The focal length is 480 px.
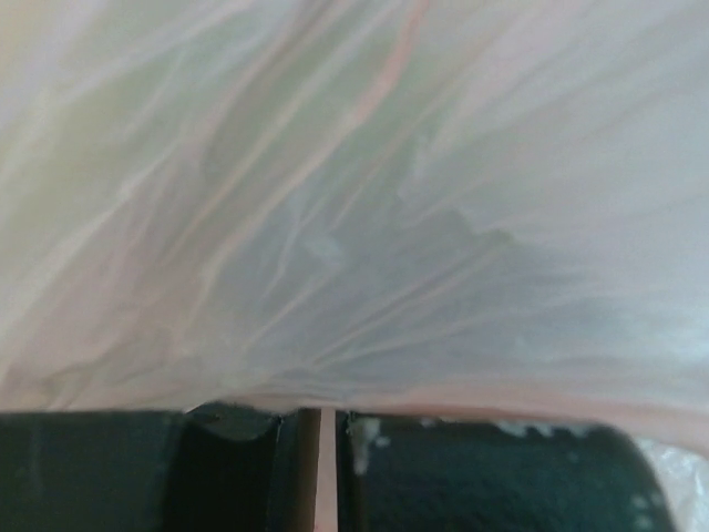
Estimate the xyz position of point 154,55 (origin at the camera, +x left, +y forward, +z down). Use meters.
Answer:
(0.062, 0.148, -0.065)

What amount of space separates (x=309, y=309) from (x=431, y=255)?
42 millimetres

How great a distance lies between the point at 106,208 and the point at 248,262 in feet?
0.15

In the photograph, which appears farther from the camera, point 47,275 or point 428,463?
point 47,275

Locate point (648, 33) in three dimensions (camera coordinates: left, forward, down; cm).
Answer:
(-11.0, 18.1, -8.7)

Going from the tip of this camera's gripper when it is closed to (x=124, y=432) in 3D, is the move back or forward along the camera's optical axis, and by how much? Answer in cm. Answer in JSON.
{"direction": "back", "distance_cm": 11.7}

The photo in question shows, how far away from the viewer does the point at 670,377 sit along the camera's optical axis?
0.16 meters

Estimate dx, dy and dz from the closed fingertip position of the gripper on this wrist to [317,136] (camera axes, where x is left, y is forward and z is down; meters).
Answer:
(0.004, 0.004, -0.060)

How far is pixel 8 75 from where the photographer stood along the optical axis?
0.14 meters

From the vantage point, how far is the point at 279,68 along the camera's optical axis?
0.502ft

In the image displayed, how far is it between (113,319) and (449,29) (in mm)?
144

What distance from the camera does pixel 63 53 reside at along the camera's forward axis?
0.470 feet

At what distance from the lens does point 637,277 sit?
0.16 m

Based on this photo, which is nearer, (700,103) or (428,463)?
(428,463)

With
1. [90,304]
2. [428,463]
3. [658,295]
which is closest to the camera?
[428,463]

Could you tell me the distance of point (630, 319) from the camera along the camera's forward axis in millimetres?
163

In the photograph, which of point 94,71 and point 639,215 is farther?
point 639,215

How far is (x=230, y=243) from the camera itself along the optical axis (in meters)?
0.15

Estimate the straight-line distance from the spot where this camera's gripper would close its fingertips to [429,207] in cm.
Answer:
5.0

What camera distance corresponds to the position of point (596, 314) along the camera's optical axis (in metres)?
0.16

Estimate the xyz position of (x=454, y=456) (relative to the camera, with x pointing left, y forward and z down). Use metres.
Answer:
(-0.007, 0.031, 0.012)

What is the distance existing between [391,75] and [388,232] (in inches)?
2.06

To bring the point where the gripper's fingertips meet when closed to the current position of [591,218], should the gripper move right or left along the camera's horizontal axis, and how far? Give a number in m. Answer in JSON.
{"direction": "right", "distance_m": 0.089}

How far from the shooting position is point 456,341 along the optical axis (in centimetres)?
15.3

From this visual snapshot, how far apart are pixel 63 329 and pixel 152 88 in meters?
0.08

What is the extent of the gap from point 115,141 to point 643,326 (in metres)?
0.18

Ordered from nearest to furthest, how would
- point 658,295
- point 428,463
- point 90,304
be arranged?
point 428,463
point 90,304
point 658,295
